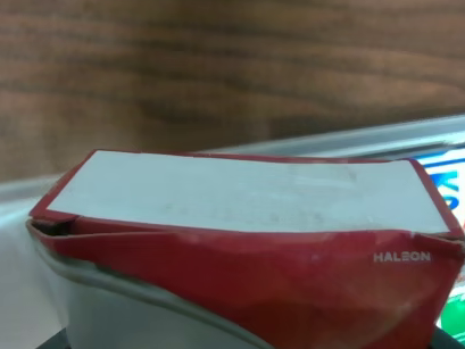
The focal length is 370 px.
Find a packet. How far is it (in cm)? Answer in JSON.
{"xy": [247, 269], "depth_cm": 5.6}
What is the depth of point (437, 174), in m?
0.177
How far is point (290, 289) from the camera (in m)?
0.057
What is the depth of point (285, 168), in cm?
7.3
